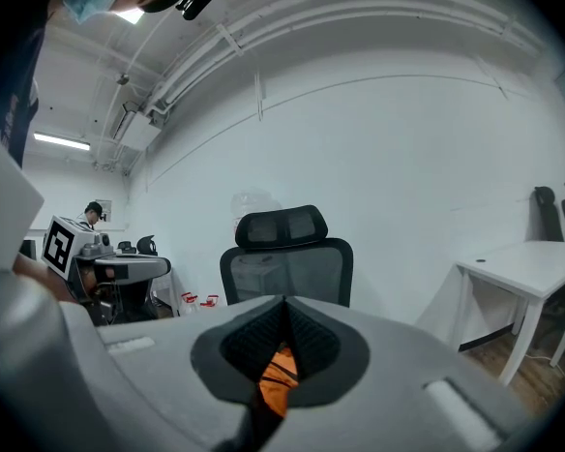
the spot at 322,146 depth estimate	93.8 cm
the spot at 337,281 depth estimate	54.1 cm
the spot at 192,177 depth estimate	152.0 cm
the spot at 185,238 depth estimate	154.4 cm
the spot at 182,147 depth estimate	166.4 cm
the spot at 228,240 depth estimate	125.2 cm
